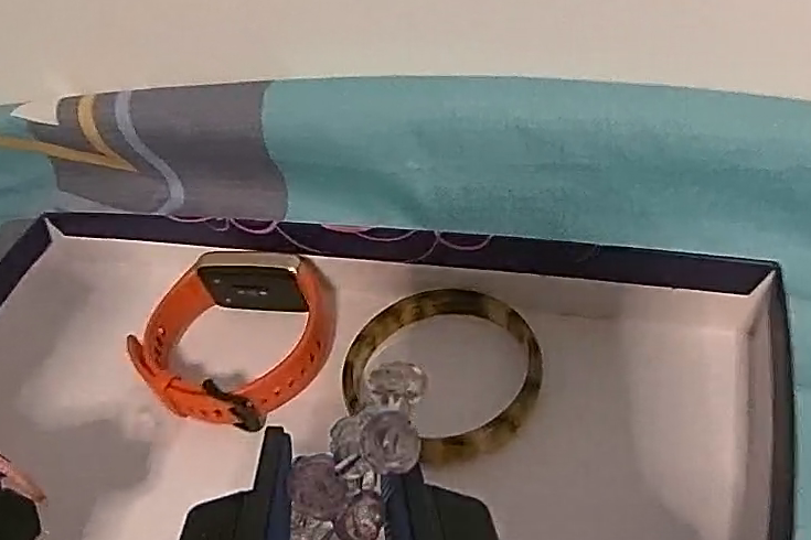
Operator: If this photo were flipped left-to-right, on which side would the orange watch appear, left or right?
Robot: Right
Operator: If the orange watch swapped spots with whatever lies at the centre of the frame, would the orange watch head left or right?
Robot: Right
